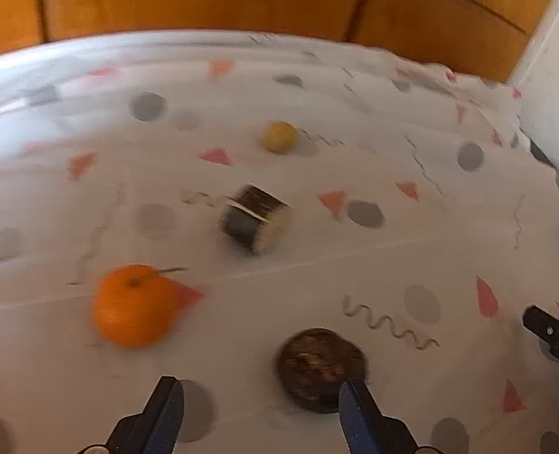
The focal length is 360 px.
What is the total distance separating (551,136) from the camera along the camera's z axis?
0.533 metres

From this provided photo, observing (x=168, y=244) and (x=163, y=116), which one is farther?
(x=163, y=116)

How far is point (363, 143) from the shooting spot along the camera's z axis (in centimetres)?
33.7

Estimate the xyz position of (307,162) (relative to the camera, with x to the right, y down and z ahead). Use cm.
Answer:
(2.3, -5.3, 29.6)

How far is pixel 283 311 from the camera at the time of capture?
198 millimetres

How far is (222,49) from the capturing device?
37.1 centimetres

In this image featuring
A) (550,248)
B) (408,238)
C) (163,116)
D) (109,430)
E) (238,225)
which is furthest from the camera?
(550,248)

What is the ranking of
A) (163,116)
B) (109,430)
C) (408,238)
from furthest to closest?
1. (163,116)
2. (408,238)
3. (109,430)

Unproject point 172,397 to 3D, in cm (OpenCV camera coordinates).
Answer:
(-3.2, 4.9, 9.4)

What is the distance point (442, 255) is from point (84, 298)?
0.818 ft

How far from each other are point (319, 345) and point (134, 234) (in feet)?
0.421

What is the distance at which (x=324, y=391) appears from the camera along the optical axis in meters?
0.151

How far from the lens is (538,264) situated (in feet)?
0.969

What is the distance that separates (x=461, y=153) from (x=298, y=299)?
242 millimetres

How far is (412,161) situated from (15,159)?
351mm

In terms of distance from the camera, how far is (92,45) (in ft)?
1.088

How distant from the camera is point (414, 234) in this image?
0.269 meters

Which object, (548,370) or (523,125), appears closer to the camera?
(548,370)

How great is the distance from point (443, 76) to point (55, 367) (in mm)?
567

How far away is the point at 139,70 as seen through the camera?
0.286 meters

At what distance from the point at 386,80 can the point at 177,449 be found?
39.3cm

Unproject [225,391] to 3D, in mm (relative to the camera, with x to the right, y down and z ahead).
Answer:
(-25, 78, 159)

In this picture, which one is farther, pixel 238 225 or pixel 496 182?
pixel 496 182
